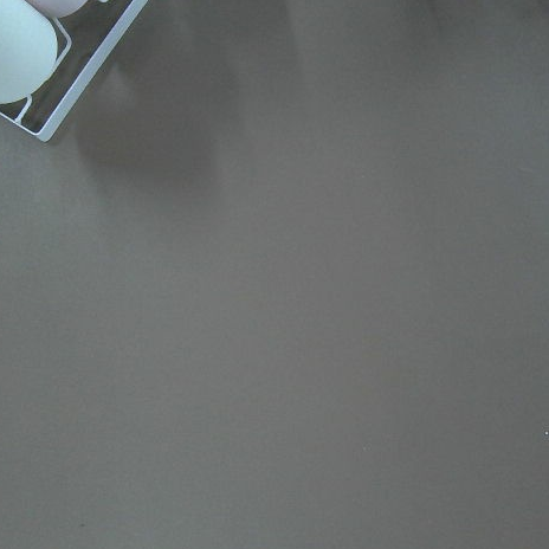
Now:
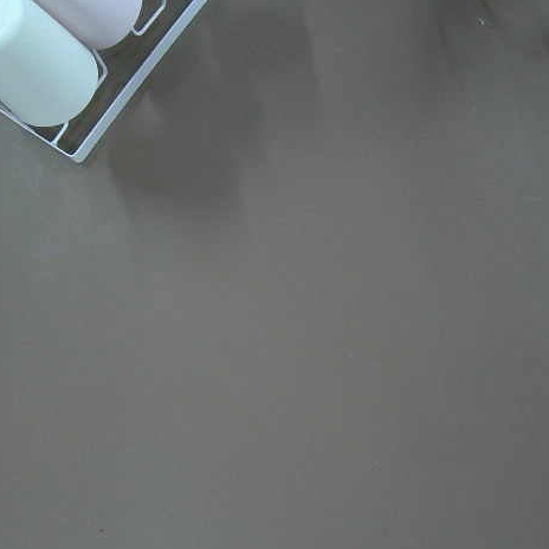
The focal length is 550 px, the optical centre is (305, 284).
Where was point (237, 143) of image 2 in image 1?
[212, 117]
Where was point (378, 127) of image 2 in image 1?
[361, 96]
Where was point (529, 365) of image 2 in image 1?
[523, 344]
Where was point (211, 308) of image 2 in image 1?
[190, 292]
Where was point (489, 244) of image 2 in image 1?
[480, 218]
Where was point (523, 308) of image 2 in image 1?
[517, 285]
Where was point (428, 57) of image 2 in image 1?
[414, 19]
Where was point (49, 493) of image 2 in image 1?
[27, 489]
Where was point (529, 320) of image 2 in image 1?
[523, 297]
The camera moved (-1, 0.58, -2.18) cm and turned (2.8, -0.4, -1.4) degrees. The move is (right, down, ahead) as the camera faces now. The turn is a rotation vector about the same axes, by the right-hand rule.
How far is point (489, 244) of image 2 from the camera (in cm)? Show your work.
In image 1: (480, 218)
Lens distortion: small
With the camera's turn undone = (480, 218) rotated by (-2.8, 0.4, 1.4) degrees = (485, 249)
Disparity in y = 249 - 244 = 5 px, too small to triangulate
Depth: about 44.5 cm
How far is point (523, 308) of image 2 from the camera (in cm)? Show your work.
In image 1: (517, 285)
Lens distortion: small
With the camera's turn undone = (517, 285) rotated by (-2.8, 0.4, 1.4) degrees = (521, 317)
Disparity in y = 317 - 308 = 9 px, too small to triangulate
Depth: about 43.3 cm
